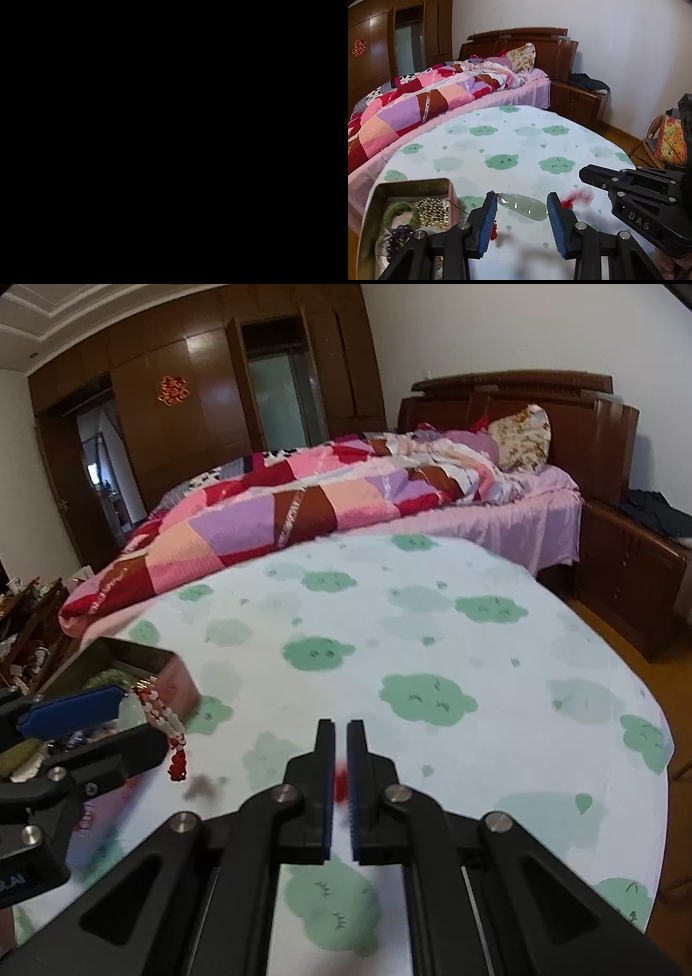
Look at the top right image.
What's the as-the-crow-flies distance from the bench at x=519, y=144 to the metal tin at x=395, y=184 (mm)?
approx. 264 millimetres

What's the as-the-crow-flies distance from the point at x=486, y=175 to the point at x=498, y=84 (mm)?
approx. 1004 millimetres

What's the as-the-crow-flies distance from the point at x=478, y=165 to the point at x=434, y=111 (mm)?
approx. 661 millimetres

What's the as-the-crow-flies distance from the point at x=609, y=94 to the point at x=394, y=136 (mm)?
approx. 1868 millimetres

